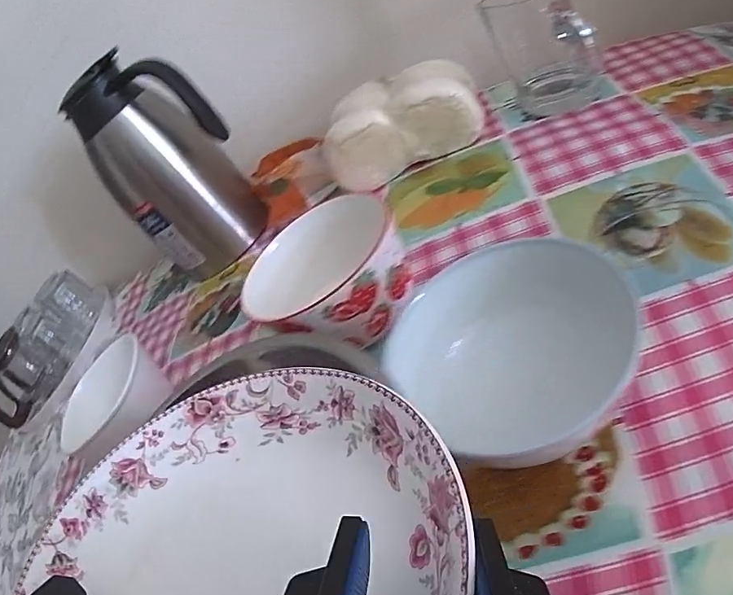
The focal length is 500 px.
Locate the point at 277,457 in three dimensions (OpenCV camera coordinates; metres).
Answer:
(-0.035, 0.060, 0.183)

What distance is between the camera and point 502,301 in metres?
0.24

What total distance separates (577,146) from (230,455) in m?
0.33

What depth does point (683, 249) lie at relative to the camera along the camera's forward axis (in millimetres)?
245

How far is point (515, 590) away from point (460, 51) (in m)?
0.59

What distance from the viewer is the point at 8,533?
1.555 feet

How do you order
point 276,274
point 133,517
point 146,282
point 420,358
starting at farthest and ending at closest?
point 146,282
point 276,274
point 420,358
point 133,517

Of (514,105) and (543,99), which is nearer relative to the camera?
(543,99)

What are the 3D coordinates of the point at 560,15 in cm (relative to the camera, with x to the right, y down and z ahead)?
(15.2, -24.7, 35.3)

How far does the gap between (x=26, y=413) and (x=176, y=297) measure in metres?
0.35

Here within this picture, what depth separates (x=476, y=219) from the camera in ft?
1.18

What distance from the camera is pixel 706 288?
220mm

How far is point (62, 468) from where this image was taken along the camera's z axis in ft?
1.57

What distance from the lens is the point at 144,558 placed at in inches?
6.64

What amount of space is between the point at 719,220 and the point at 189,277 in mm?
525

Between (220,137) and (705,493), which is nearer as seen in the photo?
(705,493)

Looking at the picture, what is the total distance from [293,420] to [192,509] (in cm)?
5.8

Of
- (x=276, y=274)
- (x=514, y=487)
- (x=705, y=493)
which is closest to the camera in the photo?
(x=705, y=493)

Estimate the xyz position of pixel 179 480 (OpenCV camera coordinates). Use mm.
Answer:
(-81, 74, 192)

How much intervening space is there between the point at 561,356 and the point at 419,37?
46.8 centimetres

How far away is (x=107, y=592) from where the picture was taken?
6.17 inches

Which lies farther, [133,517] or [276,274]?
[276,274]

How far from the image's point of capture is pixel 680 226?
257mm
